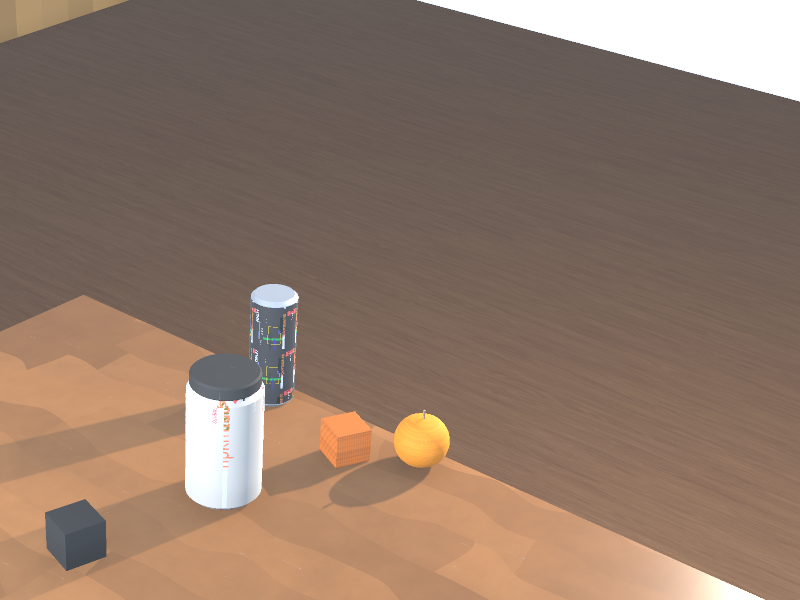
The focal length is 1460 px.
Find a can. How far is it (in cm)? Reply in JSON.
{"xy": [274, 340], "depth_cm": 162.8}
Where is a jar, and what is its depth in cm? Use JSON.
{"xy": [224, 431], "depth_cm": 143.6}
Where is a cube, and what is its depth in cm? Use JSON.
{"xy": [345, 439], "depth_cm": 155.5}
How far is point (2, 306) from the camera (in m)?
3.77
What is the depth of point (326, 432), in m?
1.57
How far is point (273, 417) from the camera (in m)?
1.65
